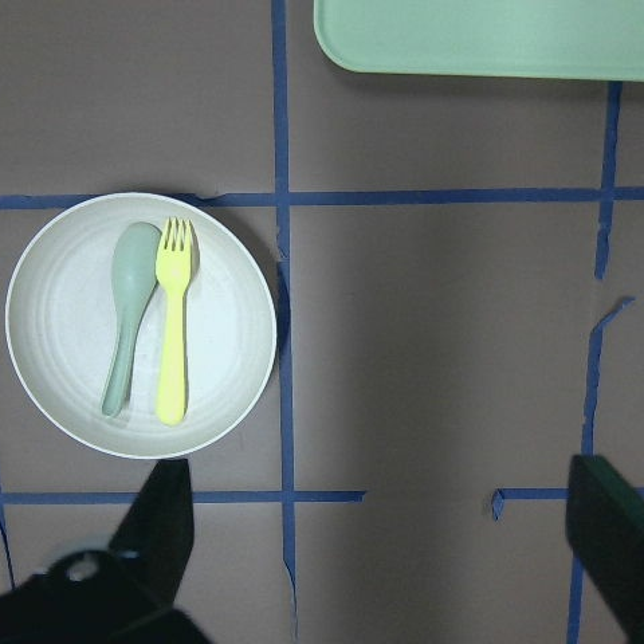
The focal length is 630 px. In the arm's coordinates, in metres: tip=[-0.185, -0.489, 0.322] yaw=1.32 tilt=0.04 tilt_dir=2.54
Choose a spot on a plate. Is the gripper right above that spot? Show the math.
Plate: at (52, 337)
Going straight down, the gripper lands at: (352, 298)
Error right in the image ≈ -0.233 m
Error up in the image ≈ -0.026 m
Image right, in the arm's axes = (cos(yaw), sin(yaw)) = (cos(1.32), sin(1.32)) = (0.248, 0.969)
Image up, in the arm's axes = (-sin(yaw), cos(yaw)) = (-0.969, 0.248)
Move = error right × image right + error up × image up = -0.233 × (0.248, 0.969) + (-0.026) × (-0.969, 0.248) = (-0.033, -0.232) m
New position = tip + move = (-0.185, -0.489) + (-0.033, -0.232) = (-0.218, -0.721) m
Length of the move = √((-0.033)² + (-0.232)²) = 0.234 m
Lined up (within 0.02 m)? 0.234 ≥ 0.02, so no
